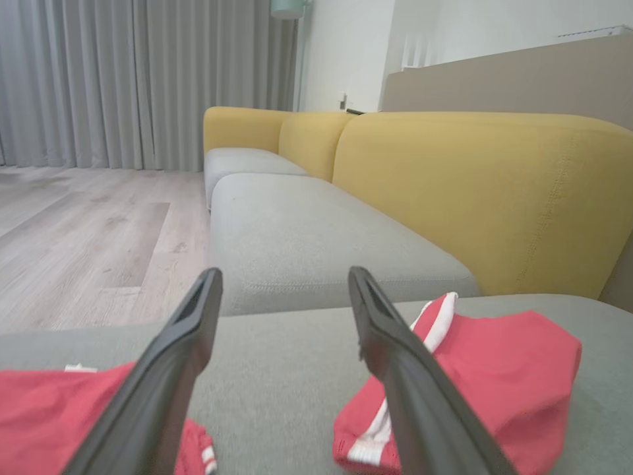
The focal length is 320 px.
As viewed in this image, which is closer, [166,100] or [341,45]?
[341,45]

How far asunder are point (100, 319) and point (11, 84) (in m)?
3.109

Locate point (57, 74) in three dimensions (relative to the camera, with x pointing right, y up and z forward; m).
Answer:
(-2.323, 1.483, 2.672)

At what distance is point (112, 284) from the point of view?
3.583ft

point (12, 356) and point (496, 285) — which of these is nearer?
point (12, 356)

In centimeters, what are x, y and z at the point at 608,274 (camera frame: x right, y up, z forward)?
(69.0, -8.9, 80.2)

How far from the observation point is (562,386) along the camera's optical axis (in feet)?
0.880

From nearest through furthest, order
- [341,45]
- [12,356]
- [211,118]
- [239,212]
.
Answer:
[12,356]
[239,212]
[341,45]
[211,118]

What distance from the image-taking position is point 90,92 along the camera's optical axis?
9.224 ft

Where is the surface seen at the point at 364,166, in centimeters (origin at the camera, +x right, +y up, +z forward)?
(19.4, 28.8, 135.8)

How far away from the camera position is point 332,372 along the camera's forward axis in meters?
0.315

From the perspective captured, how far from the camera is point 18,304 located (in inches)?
35.60

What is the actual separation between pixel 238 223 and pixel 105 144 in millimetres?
3000

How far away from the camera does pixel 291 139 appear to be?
7.633 ft

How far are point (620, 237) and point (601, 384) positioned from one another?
0.568 meters

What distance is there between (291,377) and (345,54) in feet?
7.814

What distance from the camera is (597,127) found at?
0.682 meters

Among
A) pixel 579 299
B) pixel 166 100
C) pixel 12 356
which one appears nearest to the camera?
pixel 12 356

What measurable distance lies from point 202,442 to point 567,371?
30.3 centimetres

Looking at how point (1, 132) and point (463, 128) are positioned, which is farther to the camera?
point (1, 132)

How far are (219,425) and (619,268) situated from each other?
97.3cm

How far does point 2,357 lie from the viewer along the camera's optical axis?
0.295 meters

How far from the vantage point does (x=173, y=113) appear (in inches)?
122.76
